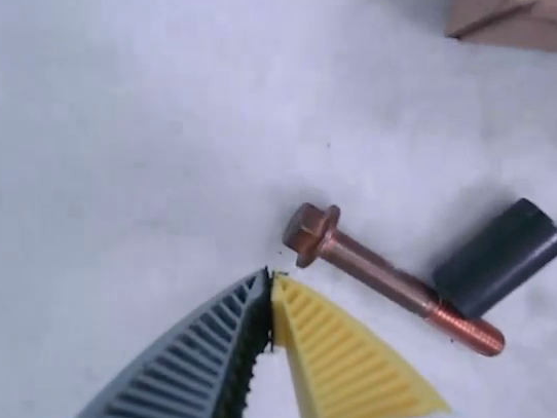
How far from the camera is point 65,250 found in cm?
14.6

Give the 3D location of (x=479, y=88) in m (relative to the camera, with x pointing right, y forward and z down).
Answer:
(0.055, 0.125, -0.033)

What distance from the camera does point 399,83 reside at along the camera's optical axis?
126 mm

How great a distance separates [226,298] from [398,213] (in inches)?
2.20

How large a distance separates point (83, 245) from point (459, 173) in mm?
114

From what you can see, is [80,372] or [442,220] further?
[80,372]

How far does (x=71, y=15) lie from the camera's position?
12.8 cm

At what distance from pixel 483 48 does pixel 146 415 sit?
0.117m

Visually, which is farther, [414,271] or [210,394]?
[414,271]

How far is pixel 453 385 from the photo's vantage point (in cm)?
14.7

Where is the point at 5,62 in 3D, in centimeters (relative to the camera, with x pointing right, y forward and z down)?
(-7.6, 13.3, -4.1)

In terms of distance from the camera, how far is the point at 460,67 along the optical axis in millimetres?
124

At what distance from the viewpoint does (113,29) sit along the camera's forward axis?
0.422 ft

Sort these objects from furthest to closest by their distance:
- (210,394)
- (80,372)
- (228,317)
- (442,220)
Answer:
(80,372) > (442,220) > (228,317) > (210,394)

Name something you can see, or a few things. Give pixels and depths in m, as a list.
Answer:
- bolt (380, 276): 0.133 m
- loose sleeve (498, 257): 0.121 m

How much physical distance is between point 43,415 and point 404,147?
5.77 inches

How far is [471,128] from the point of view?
0.418 feet

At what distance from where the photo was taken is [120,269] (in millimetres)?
146
